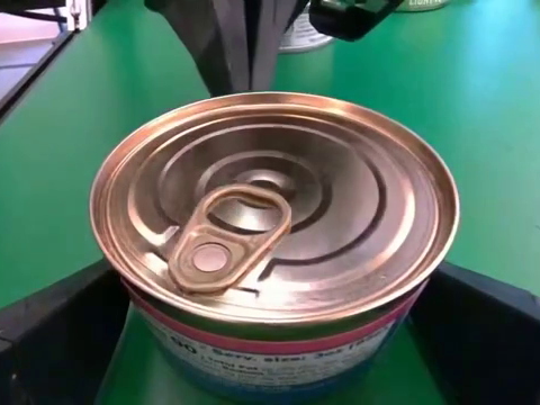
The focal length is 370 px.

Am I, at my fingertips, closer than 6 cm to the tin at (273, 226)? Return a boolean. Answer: true
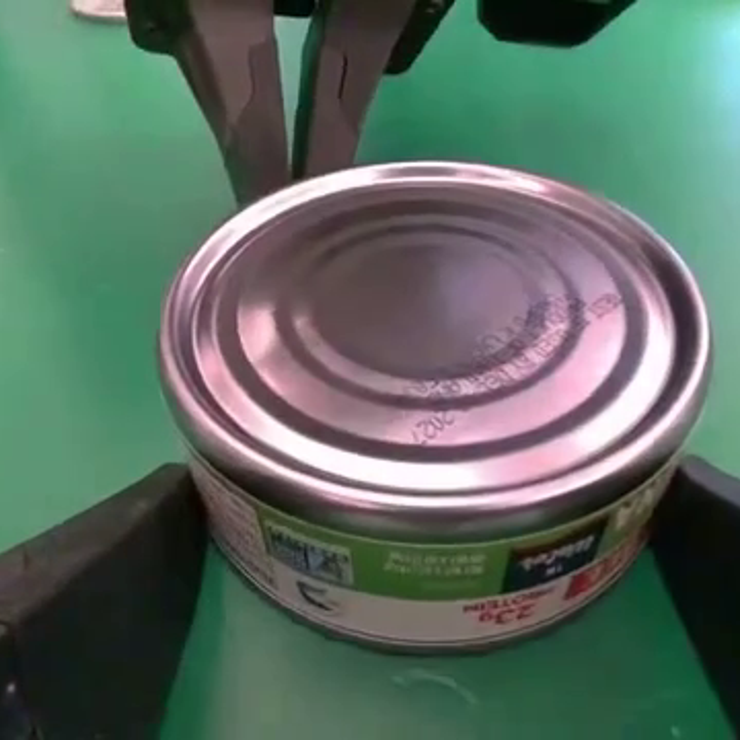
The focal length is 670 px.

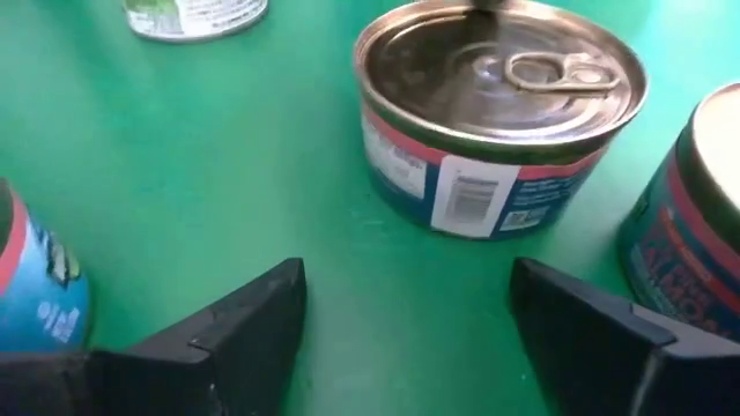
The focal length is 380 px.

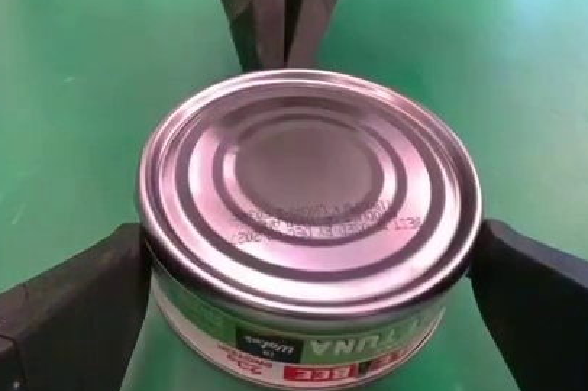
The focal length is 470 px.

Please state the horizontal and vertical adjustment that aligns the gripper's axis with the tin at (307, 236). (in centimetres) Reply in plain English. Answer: To point right at the tin at (307, 236), I need to shift 0.3 cm left and 0.9 cm up.
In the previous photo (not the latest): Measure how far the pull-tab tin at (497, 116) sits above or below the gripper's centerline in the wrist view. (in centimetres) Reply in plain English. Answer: The up/down offset of the pull-tab tin at (497, 116) from the tool axis, in the gripper frame, is 4.4 cm up.
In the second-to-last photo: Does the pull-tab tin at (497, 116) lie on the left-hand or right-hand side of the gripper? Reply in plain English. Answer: To line up with the pull-tab tin at (497, 116), the gripper must shift right.
